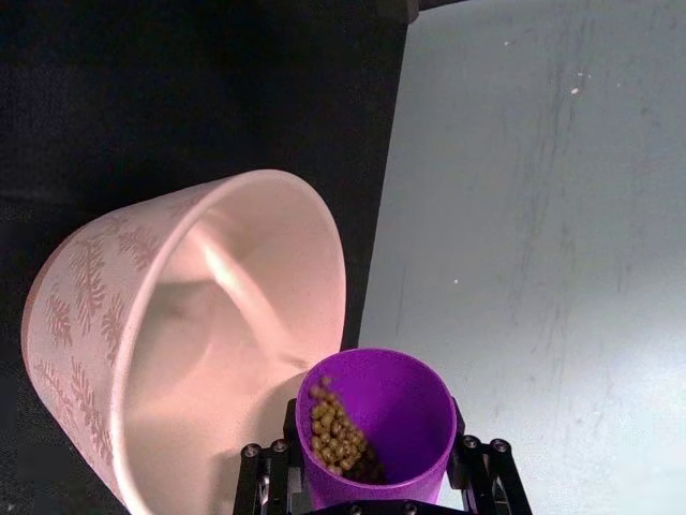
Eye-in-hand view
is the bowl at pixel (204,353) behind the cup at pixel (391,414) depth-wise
yes
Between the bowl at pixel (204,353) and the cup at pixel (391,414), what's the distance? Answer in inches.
Just about 4 inches.
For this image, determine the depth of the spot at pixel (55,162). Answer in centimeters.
16 centimeters.
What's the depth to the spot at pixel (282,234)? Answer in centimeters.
It's about 20 centimeters away.
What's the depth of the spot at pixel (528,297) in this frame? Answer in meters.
0.66 meters or so.
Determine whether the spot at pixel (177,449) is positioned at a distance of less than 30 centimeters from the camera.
yes
